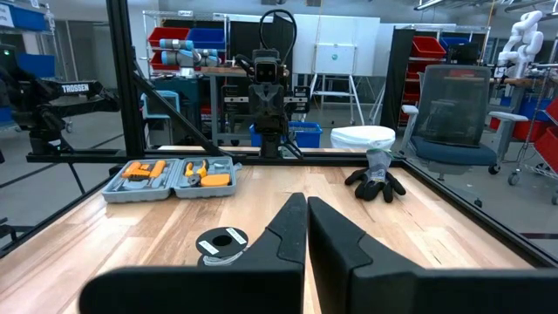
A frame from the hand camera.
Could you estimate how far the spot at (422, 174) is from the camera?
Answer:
It's 67.5 cm away.
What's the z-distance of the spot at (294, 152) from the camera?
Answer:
76.3 cm from the camera.
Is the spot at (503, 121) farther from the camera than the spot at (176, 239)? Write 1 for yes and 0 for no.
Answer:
1
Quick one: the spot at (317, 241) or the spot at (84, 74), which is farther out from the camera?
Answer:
My answer is the spot at (84, 74).
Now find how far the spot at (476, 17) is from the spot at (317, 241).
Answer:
Straight line: 593.1 cm.
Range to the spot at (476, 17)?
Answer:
Depth: 452.9 cm.
